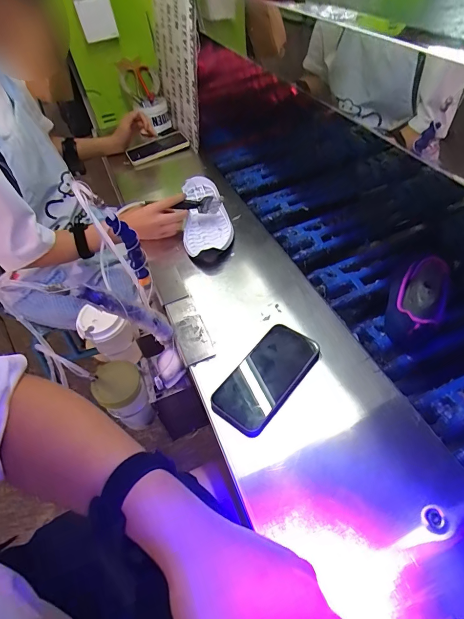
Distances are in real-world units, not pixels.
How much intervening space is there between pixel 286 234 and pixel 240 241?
116mm

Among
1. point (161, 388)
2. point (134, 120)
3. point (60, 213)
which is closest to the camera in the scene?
point (161, 388)

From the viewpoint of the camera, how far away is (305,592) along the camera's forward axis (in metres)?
0.214

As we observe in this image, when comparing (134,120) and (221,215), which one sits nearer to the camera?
(221,215)

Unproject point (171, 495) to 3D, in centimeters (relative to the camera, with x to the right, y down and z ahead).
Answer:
(-4.4, 13.6, 26.4)

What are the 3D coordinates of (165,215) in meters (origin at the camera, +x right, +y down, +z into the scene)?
(-0.129, -0.183, 0.703)

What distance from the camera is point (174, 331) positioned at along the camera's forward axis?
57.5 centimetres

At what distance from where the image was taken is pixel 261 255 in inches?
26.86

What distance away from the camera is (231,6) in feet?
3.481

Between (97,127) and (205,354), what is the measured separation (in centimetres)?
110.1

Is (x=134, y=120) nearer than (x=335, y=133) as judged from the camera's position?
Yes

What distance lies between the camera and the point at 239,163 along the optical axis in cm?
103.2

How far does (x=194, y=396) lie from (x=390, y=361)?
0.315 metres

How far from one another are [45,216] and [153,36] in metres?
0.644

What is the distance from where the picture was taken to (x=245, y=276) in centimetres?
64.8

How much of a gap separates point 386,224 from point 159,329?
0.539 m

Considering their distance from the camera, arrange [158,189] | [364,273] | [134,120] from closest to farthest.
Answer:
[364,273], [134,120], [158,189]

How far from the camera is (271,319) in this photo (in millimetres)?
583

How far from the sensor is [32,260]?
68.8 cm

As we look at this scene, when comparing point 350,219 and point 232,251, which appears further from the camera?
point 350,219

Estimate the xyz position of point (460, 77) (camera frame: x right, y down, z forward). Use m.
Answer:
(0.482, -0.489, 0.758)

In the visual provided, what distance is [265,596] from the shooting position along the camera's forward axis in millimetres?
209

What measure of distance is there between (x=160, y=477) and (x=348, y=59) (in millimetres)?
1176
